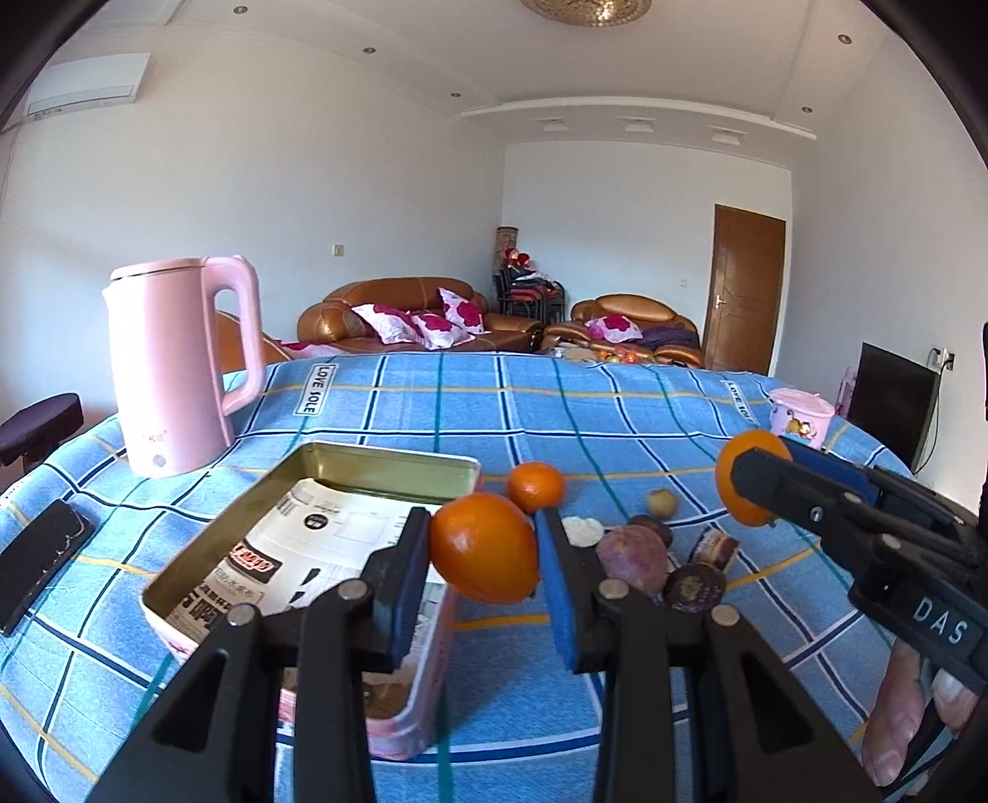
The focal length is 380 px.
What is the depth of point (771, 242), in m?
2.918
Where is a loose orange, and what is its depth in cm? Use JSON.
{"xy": [536, 487], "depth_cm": 28.2}
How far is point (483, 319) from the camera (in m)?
3.338
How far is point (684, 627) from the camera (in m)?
0.065
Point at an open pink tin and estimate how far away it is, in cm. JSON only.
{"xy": [383, 461], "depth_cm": 28.5}
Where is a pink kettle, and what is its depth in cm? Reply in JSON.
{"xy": [173, 371], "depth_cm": 27.3}
